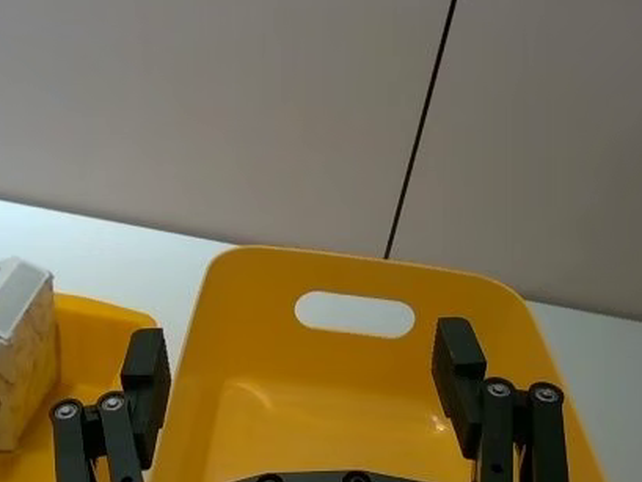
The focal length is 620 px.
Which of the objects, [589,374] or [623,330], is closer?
[589,374]

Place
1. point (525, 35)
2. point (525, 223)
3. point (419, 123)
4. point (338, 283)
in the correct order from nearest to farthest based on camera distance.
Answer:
point (338, 283), point (525, 35), point (419, 123), point (525, 223)

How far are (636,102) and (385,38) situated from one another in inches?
8.14

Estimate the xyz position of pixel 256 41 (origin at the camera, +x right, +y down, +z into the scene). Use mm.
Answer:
(-54, -164, 517)

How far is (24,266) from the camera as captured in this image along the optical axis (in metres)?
0.348

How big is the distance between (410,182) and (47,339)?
34.3cm

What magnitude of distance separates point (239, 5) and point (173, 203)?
7.93 inches

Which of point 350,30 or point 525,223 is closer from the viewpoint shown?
point 350,30

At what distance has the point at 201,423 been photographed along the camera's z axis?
1.318 ft

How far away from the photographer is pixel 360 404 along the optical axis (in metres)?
0.458

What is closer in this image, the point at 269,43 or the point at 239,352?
the point at 239,352

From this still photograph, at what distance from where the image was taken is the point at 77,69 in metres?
0.542

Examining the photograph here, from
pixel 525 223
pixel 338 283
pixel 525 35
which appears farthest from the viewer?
pixel 525 223

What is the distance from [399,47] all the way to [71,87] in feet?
0.955

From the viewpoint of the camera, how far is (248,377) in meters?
0.450

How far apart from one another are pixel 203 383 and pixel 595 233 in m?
0.390

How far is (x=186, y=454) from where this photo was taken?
35.6cm

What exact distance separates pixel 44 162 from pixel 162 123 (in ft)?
0.440

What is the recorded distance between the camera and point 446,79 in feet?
1.706

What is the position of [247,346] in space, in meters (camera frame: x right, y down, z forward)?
(-0.053, 0.075, 0.436)

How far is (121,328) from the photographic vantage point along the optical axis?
1.282ft

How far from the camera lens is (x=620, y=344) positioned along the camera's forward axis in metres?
0.593

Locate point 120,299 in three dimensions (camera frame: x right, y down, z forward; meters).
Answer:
(-0.173, 0.050, 0.518)
